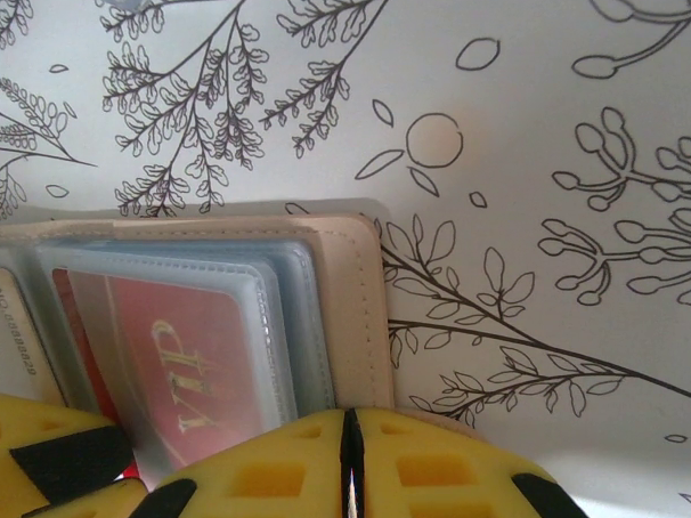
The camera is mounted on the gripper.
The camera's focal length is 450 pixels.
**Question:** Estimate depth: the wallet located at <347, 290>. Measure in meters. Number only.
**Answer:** 0.080

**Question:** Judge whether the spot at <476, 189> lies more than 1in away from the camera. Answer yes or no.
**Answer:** yes

